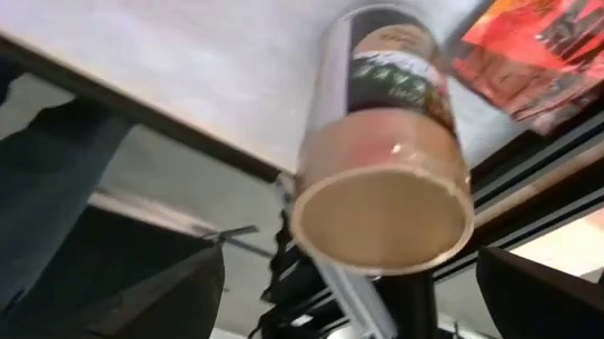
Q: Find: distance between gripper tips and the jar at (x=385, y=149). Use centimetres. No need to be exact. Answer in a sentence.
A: The jar at (x=385, y=149) is 3 centimetres away.
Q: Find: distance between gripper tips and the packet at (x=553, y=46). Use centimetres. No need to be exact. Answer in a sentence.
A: The packet at (x=553, y=46) is 15 centimetres away.
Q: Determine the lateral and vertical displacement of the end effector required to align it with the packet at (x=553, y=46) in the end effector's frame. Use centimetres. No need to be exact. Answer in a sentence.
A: The gripper should go 10 centimetres to the right and 6 centimetres up.
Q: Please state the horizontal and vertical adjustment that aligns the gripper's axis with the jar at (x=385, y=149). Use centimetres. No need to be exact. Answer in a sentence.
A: The in-plane displacement from the gripper axis to the jar at (x=385, y=149) amounts to 1 centimetre to the right and 3 centimetres up.
